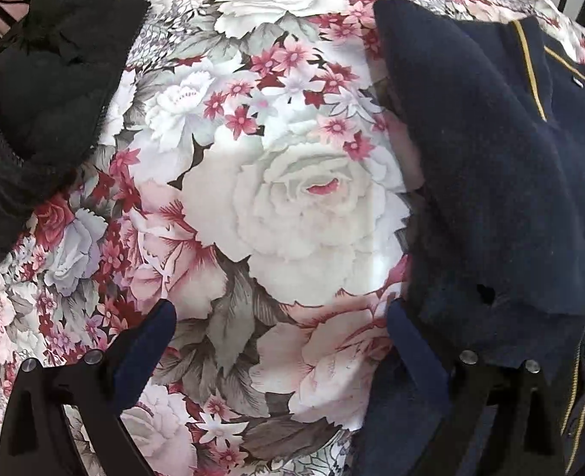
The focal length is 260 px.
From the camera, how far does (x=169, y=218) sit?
0.118 metres

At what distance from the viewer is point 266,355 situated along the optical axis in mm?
107

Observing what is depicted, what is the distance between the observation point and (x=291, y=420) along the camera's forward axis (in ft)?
0.333

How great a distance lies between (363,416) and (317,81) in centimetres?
16.5

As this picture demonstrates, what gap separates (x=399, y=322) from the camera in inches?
3.74

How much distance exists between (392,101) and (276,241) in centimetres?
9.1

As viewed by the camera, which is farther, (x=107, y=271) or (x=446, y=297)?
(x=107, y=271)

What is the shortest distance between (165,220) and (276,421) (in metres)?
0.111

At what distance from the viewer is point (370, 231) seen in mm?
110

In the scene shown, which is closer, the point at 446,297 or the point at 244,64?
the point at 446,297

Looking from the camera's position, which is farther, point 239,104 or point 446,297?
point 239,104

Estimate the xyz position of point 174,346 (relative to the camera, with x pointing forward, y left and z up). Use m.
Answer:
(0.112, 0.057, -0.053)

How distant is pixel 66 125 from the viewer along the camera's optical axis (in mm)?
100

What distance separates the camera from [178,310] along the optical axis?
11.4cm

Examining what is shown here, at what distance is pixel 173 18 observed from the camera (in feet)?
0.418

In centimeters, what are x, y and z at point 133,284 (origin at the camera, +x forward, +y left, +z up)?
(11.8, 8.2, -2.5)

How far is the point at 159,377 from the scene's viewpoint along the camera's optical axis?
0.360 ft

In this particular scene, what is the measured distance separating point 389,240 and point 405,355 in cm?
4.9

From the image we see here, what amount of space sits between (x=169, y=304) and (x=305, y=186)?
0.078 metres

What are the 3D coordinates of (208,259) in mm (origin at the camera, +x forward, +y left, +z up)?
(114, 38, -10)

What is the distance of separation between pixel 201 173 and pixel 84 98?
0.353ft
